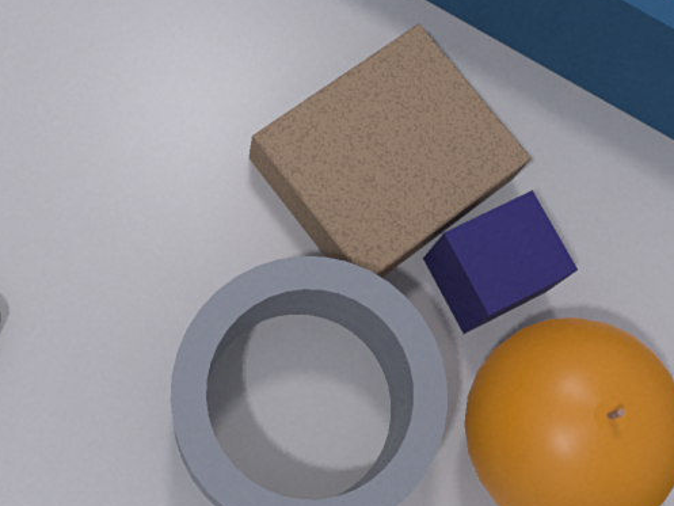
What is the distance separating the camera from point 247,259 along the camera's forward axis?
1.499 feet

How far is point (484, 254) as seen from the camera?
0.427 metres

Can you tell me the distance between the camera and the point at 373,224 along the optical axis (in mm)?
437

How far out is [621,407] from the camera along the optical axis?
0.382m

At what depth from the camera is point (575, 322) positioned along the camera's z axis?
410 mm

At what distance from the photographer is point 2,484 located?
0.422m

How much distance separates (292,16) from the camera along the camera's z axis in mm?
488

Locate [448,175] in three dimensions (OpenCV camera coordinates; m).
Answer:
(0.046, -0.032, 0.446)

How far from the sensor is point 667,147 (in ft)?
1.626

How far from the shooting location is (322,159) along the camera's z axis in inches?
17.37
